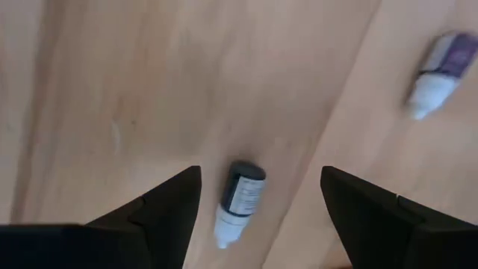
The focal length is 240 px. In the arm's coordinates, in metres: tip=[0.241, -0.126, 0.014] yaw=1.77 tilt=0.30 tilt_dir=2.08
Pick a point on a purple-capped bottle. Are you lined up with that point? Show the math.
Purple-capped bottle: pixel (435, 75)
Where the gripper would land: (250, 164)
Error right in the picture ~ 0.104 m
Error up in the picture ~ 0.045 m
Picture right, in the arm's axes = (cos(yaw), sin(yaw)) = (cos(1.77), sin(1.77)) = (-0.198, 0.980)
Picture up, in the arm's axes = (-sin(yaw), cos(yaw)) = (-0.980, -0.198)
Move = error right * picture right + error up * picture up = 0.104 * (-0.198, 0.980) + 0.045 * (-0.980, -0.198) = (-0.065, 0.093) m
Goal = tip + move = (0.241, -0.126) + (-0.065, 0.093) = (0.176, -0.033) m
Distance to move = sqrt((-0.065)**2 + 0.093**2) = 0.113 m
Lined up (within 0.02 m)? 0.113 >= 0.02, so no
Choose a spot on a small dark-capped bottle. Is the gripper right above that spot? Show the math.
Small dark-capped bottle: pixel (240, 202)
Where the gripper would land: (250, 164)
Error right in the picture ~ -0.007 m
Error up in the picture ~ -0.018 m
Picture right, in the arm's axes = (cos(yaw), sin(yaw)) = (cos(1.77), sin(1.77)) = (-0.198, 0.980)
Picture up, in the arm's axes = (-sin(yaw), cos(yaw)) = (-0.980, -0.198)
Move = error right * picture right + error up * picture up = -0.007 * (-0.198, 0.980) + (-0.018) * (-0.980, -0.198) = (0.019, -0.003) m
Goal = tip + move = (0.241, -0.126) + (0.019, -0.003) = (0.260, -0.129) m
Distance to move = sqrt(0.019**2 + (-0.003)**2) = 0.019 m
Lined up (within 0.02 m)? 0.019 < 0.02, so yes
